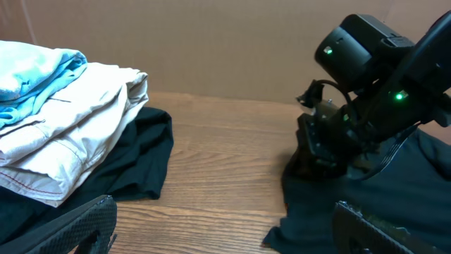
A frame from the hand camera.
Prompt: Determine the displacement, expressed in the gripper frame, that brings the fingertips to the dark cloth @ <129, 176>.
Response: left by 13.0 centimeters, down by 12.0 centimeters, forward by 17.4 centimeters

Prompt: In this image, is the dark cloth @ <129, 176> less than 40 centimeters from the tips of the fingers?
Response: yes

